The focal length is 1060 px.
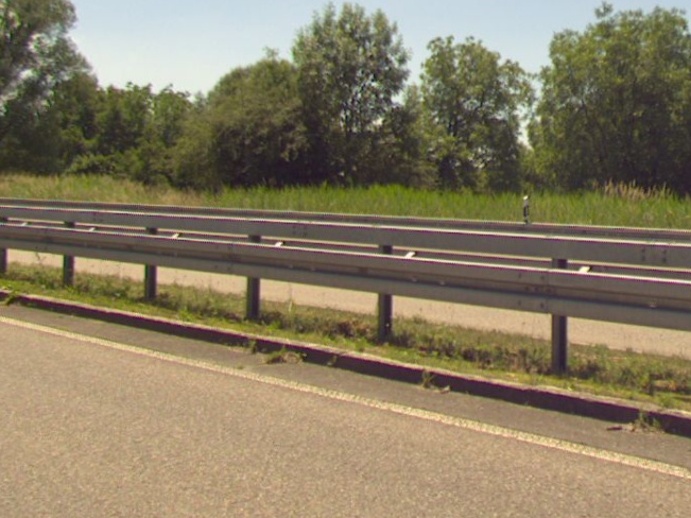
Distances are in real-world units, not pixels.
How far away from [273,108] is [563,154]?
70.6 feet

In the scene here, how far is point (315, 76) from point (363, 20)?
3.50 m

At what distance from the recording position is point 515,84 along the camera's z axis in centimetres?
7230

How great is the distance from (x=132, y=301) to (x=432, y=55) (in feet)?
206

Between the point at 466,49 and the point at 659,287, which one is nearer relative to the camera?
the point at 659,287

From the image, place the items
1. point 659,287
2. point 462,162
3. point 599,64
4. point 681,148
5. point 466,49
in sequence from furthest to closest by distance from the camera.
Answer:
point 466,49
point 462,162
point 599,64
point 681,148
point 659,287

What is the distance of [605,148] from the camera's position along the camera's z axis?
54.3 metres

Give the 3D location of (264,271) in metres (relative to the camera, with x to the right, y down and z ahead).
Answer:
(-0.70, 0.09, 9.99)

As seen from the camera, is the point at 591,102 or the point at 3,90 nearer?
the point at 591,102

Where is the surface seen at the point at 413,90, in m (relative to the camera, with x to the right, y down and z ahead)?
(2.80, -6.68, 42.98)

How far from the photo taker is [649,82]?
5160 cm

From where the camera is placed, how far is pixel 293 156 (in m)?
43.1

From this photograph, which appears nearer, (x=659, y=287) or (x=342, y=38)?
(x=659, y=287)

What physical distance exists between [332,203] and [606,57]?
24.6 meters

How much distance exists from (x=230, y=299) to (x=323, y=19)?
101 feet

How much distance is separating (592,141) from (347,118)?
774 inches

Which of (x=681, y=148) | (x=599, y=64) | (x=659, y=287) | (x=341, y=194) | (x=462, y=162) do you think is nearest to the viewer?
(x=659, y=287)

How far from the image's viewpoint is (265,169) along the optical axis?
42366mm

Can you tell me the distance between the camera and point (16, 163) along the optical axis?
84648 mm

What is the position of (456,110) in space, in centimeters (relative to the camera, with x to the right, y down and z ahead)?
(760, -971, 7097)

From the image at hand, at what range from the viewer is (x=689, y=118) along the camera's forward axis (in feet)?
173

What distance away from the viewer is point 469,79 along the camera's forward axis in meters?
72.8

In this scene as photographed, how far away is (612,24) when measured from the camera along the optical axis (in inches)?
2219
